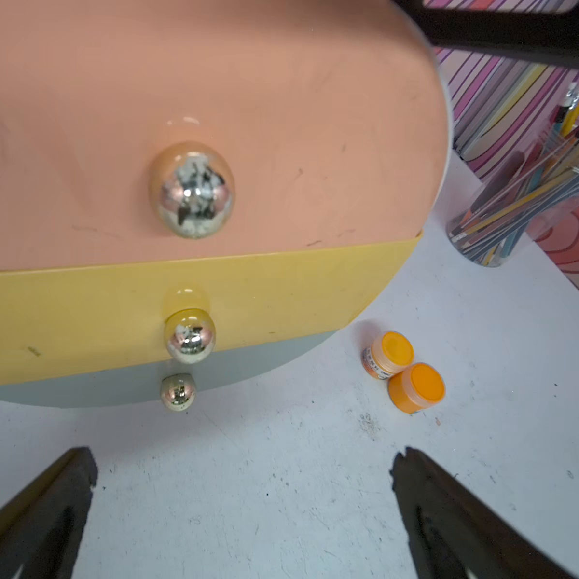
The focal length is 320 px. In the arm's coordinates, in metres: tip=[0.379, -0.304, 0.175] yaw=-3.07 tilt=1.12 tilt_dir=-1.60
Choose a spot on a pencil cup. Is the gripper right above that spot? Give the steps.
Pencil cup: pixel (544, 182)
Going straight down, the gripper lands at: (193, 510)
Error right in the picture ≈ 0.332 m
Error up in the picture ≈ 0.266 m
Picture right, in the arm's axes = (cos(yaw), sin(yaw)) = (cos(-3.07), sin(-3.07)) = (-0.997, -0.072)
Picture up, in the arm's axes = (-sin(yaw), cos(yaw)) = (0.072, -0.997)
Move = error right * picture right + error up * picture up = 0.332 * (-0.997, -0.072) + 0.266 * (0.072, -0.997) = (-0.312, -0.289) m
New position = tip + move = (0.379, -0.304) + (-0.312, -0.289) = (0.067, -0.593) m
Distance to move = sqrt((-0.312)^2 + (-0.289)^2) = 0.425 m
Lined up (within 0.02 m)? 0.425 >= 0.02, so no
